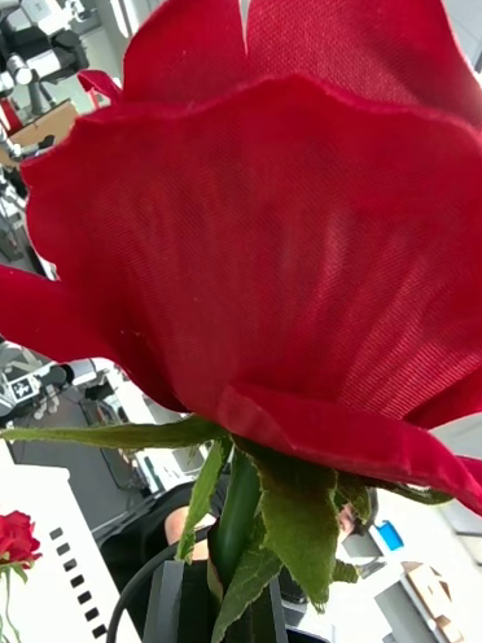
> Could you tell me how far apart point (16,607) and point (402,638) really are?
5.16 m
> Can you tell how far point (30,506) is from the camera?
0.74 m
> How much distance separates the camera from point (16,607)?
0.65 m
